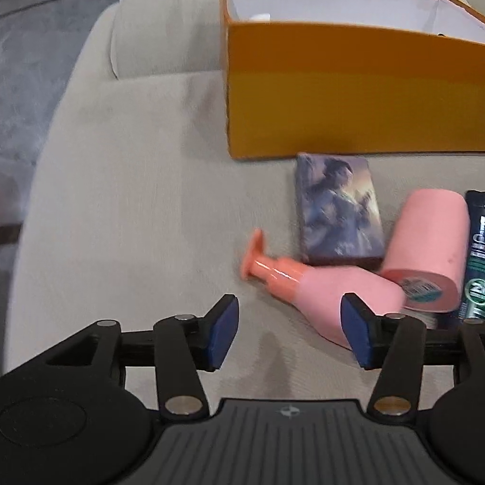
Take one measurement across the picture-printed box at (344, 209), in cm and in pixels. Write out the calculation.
Actual size: about 5.6 cm
Endpoints: (297, 213), (377, 207)
Size in the image = sqrt((377 - 297)^2 + (213 - 207)^2) = 80 px
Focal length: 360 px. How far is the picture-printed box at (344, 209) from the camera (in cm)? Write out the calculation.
Distance from the camera = focal length * actual size / size in the image = 360 * 5.6 / 80 = 25.2 cm
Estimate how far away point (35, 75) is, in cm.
93.3
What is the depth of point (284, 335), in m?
0.211
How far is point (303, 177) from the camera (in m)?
0.249
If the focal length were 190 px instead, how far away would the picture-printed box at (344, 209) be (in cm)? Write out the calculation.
Distance from the camera = focal length * actual size / size in the image = 190 * 5.6 / 80 = 13.3 cm
